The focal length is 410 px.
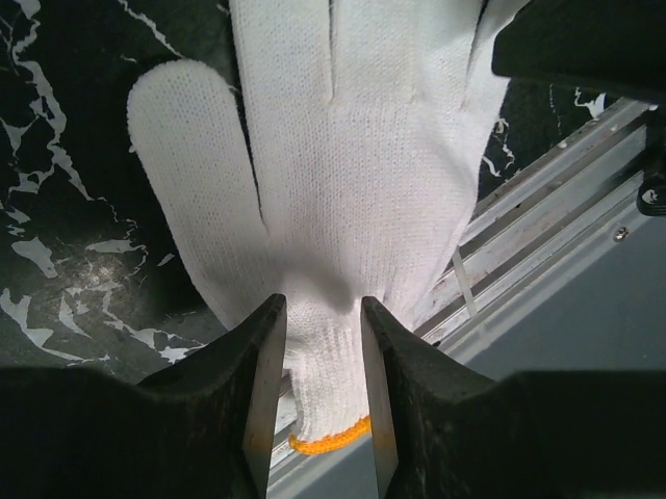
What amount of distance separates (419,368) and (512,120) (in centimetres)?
13.7

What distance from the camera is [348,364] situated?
0.548ft

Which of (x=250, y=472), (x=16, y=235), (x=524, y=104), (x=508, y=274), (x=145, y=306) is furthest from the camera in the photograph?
(x=508, y=274)

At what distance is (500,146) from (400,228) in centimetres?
6.8

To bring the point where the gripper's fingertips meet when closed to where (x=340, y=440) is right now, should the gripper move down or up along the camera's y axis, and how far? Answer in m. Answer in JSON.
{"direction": "down", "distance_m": 0.066}

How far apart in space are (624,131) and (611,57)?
0.136 m

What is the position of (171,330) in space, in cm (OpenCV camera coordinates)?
(-5.6, 2.8, 14.9)

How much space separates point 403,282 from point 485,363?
0.127m

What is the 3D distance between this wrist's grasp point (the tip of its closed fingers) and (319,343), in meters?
0.019

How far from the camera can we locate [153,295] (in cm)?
14.0

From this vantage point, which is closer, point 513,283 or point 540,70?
point 540,70

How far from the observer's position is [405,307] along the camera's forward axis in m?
0.164

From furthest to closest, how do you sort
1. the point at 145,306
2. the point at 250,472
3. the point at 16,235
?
the point at 145,306, the point at 16,235, the point at 250,472

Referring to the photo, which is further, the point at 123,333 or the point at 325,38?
the point at 123,333

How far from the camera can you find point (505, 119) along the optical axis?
6.78 inches

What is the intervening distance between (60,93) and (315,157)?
72mm

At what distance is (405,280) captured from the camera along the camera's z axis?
0.518ft

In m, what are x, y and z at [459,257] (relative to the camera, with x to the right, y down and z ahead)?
(0.066, 0.002, 0.199)

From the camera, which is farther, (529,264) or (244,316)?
(529,264)

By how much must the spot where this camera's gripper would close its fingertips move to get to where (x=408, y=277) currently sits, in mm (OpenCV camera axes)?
(33, -9, 8)

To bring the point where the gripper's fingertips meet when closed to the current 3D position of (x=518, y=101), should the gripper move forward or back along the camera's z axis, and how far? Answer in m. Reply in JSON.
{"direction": "forward", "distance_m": 0.021}

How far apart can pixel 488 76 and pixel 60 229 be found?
15.5 cm

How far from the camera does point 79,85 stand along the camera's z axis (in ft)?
0.345

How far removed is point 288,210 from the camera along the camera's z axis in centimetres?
14.0

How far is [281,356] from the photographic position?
129 millimetres

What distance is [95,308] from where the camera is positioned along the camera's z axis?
133 millimetres

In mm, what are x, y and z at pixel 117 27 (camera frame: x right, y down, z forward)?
(-53, -58, 103)
